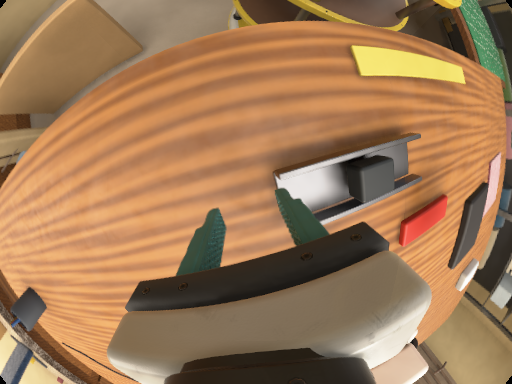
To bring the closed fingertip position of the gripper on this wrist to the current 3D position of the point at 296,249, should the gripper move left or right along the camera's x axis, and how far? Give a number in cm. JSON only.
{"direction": "right", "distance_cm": 2.2}

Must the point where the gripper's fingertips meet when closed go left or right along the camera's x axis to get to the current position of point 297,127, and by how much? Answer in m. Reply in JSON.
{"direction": "right", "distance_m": 0.058}

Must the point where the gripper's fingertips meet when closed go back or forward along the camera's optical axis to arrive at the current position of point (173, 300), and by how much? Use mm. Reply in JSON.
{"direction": "back", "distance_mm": 125}

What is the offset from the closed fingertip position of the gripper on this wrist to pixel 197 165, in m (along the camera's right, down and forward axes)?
(-0.065, -0.050, 0.038)

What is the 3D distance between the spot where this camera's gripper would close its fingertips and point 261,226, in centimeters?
8.0

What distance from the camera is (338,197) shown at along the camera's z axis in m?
0.247

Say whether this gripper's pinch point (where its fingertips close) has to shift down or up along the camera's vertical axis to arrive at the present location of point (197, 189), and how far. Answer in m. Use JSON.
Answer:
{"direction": "up", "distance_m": 0.020}

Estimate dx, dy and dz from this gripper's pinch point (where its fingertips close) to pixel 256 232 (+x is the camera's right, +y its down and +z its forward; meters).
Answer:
(0.007, 0.039, 0.074)

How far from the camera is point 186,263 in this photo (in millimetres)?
101

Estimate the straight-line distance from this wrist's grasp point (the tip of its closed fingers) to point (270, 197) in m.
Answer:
0.068

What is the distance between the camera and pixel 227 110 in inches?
8.24

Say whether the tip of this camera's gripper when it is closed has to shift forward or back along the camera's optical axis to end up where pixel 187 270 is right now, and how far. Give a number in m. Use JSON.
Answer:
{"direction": "back", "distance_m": 0.091}

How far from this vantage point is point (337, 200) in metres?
0.248

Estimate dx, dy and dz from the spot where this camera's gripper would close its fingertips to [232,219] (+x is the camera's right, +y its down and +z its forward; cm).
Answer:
(-2.5, 1.9, 6.4)

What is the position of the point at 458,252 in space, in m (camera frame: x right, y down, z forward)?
(0.340, 0.102, 0.175)

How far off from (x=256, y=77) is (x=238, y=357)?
0.802 feet

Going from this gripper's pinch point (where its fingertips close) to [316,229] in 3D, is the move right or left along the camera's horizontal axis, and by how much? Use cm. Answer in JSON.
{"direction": "right", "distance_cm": 3.9}

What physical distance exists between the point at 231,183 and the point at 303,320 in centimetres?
20.4

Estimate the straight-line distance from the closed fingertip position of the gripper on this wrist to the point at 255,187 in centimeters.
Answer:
6.1

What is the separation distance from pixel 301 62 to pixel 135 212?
0.302 meters
